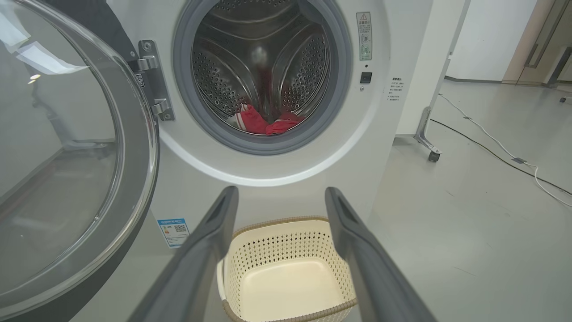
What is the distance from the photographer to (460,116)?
1.53 m

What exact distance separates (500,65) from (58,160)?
3673mm

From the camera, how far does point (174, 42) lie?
338 mm

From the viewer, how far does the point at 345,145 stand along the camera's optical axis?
481 mm

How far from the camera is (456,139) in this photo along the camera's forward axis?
121.7 cm

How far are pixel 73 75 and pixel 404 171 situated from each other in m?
1.05

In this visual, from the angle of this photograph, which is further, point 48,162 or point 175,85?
point 175,85

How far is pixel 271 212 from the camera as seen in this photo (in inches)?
21.47

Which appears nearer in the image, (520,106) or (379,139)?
(379,139)

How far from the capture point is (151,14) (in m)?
0.31

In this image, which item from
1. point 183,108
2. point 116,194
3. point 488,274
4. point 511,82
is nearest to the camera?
point 116,194

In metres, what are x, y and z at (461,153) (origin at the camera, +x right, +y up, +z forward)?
(0.901, 0.028, 1.088)

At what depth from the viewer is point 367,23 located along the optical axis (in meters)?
0.36

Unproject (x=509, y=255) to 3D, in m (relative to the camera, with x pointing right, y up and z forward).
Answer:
(0.652, -0.280, 0.597)

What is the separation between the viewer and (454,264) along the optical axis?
571 millimetres

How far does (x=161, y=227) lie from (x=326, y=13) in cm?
57.8

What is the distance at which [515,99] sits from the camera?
1.95m

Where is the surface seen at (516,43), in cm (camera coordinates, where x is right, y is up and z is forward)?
(260.1, 130.5, 225.8)

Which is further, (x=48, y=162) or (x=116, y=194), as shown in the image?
(x=116, y=194)

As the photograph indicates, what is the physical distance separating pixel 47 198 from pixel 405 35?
1.751ft

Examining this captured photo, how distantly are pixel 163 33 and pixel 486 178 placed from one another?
1.24 metres

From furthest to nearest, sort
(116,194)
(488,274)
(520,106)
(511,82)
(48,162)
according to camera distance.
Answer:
(511,82) > (520,106) > (488,274) > (116,194) > (48,162)

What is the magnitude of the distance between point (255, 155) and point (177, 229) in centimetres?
27.9
